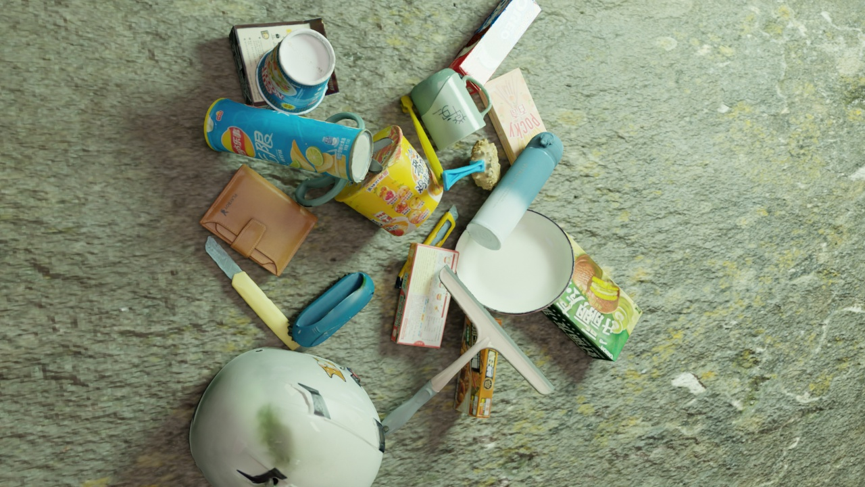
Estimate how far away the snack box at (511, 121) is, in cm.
107.0
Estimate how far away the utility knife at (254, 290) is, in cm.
86.2
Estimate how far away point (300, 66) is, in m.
0.760
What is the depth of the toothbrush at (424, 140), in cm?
92.9
